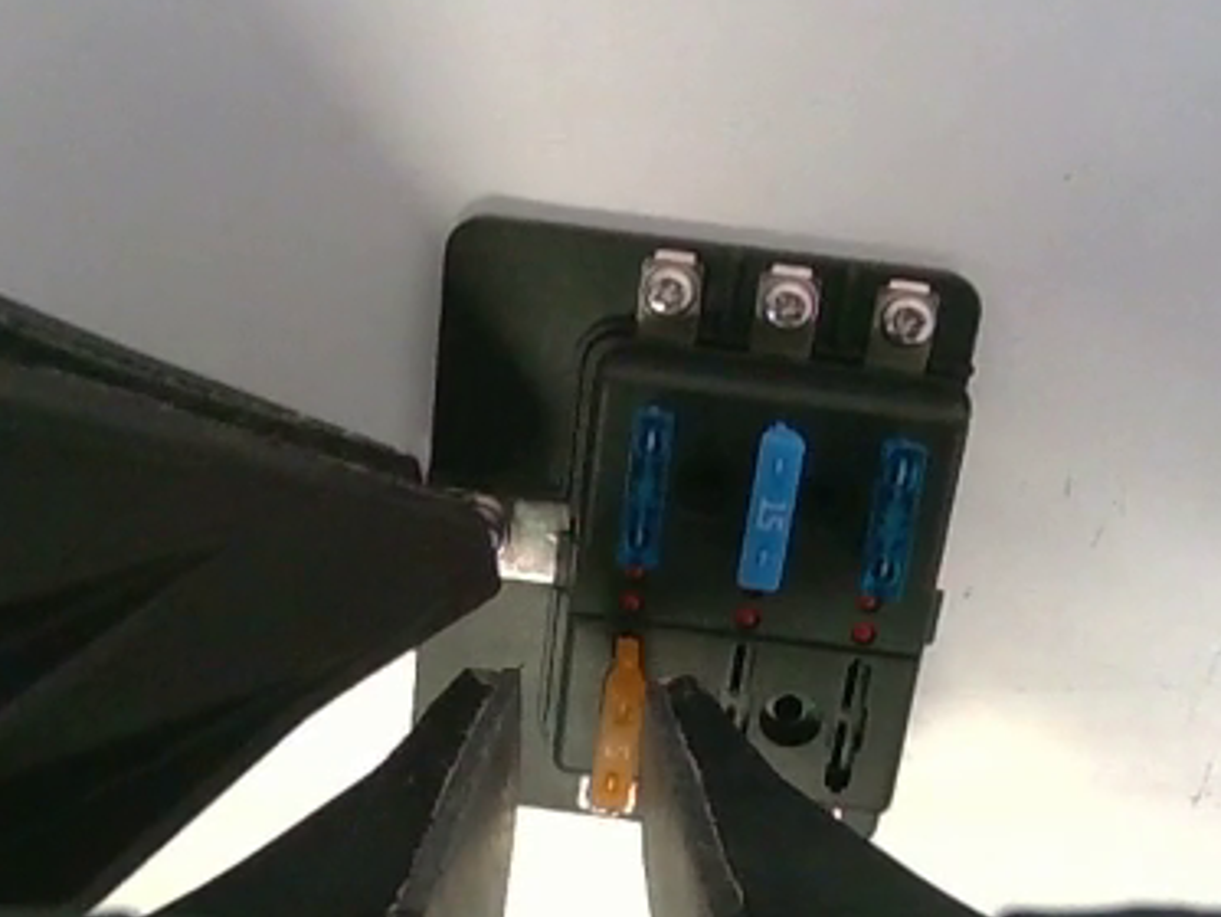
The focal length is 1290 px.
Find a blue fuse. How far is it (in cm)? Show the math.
Position in the image: (770, 519)
Endpoints: (758, 592), (786, 427)
Apparent size = sqrt((786 - 758)^2 + (592 - 427)^2) = 167 px
Physical size: about 2.2 cm
Depth = focal length * physical size / apparent size = 1290 * 2.2 / 167 = 17.0 cm
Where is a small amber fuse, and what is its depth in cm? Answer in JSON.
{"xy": [610, 790], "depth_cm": 18.4}
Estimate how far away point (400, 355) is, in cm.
18.2
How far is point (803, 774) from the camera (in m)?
0.18
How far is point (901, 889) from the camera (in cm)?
8.3
